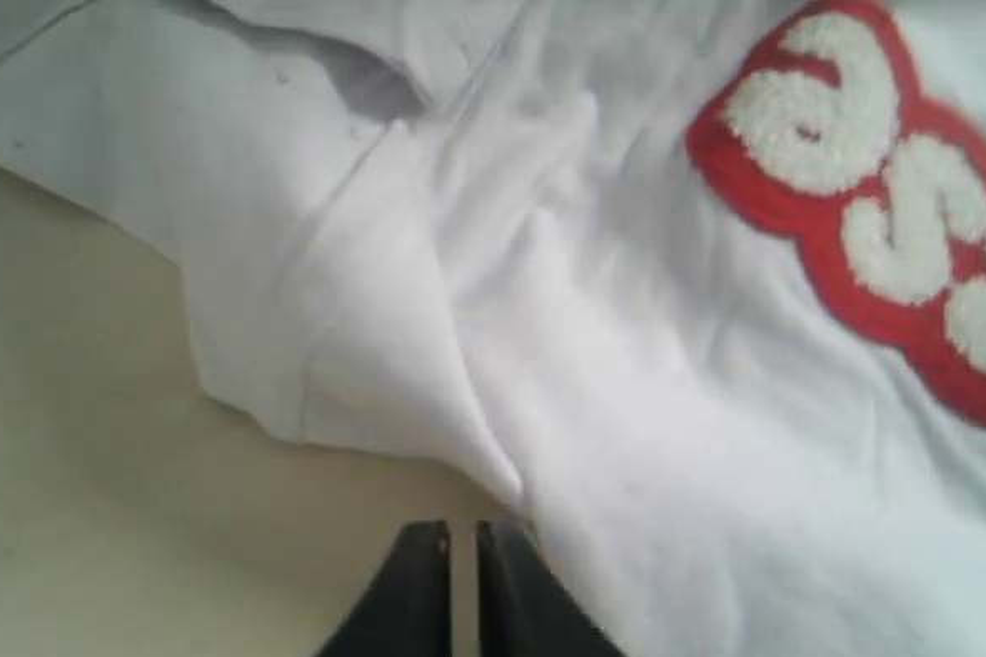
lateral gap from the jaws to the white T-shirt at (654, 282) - right 4.8 centimetres
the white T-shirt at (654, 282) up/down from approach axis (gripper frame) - up 1.9 centimetres
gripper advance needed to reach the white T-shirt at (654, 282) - 9.7 centimetres
